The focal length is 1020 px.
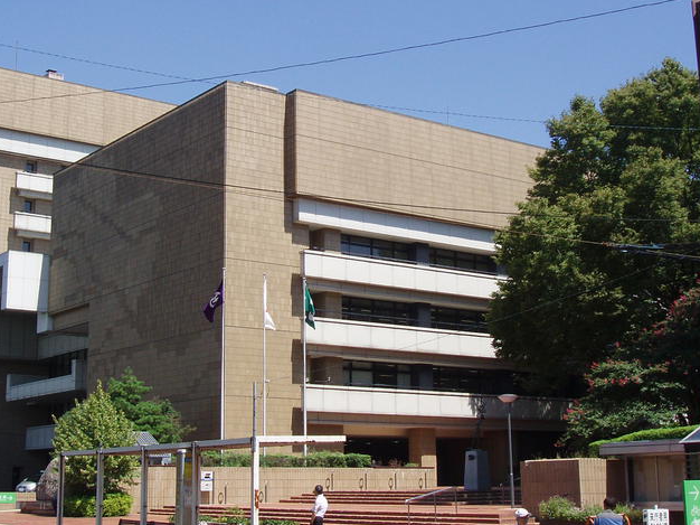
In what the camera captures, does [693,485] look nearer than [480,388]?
Yes

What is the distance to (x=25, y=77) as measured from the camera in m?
68.6

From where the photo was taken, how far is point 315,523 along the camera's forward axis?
22301 mm

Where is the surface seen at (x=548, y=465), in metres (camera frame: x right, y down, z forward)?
(5.55, 5.66, 28.62)

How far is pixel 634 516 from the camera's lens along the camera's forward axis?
957 inches

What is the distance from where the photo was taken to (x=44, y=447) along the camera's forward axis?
2388 inches

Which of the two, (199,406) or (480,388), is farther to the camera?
(480,388)

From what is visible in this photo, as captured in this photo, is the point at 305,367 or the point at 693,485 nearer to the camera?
the point at 693,485

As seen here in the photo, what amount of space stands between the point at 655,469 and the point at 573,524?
13.6ft

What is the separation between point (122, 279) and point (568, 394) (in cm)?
2482

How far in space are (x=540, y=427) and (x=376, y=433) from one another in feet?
33.8

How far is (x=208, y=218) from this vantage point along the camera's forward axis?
4793cm

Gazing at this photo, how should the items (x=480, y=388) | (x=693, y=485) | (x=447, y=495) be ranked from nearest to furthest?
(x=693, y=485) → (x=447, y=495) → (x=480, y=388)

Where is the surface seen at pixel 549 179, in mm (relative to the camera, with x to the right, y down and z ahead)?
(9011, -3736, 46442)

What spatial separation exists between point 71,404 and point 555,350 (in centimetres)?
3335

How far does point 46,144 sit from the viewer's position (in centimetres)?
6940

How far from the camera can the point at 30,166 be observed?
69658 millimetres

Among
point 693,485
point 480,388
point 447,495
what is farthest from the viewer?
point 480,388

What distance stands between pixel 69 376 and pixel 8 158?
18.2 m

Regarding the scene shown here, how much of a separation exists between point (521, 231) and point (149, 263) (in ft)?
63.7

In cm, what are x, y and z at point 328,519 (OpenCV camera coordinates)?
(-76, 896, 3537)

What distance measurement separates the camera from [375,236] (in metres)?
52.3

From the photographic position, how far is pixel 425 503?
125ft
